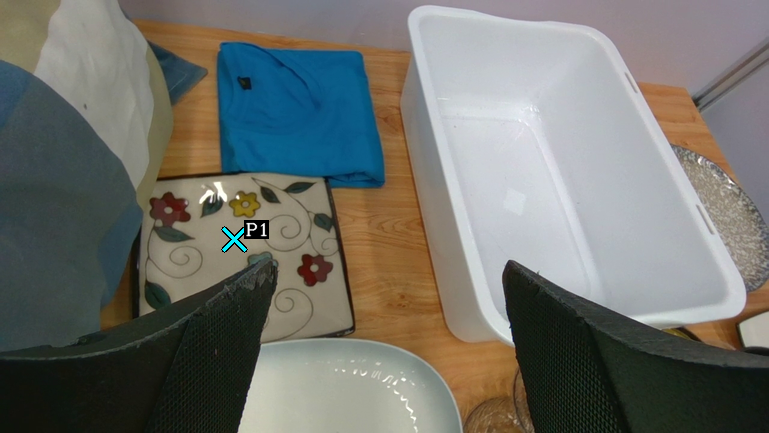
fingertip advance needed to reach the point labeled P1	18.8 centimetres.
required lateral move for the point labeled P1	Left.
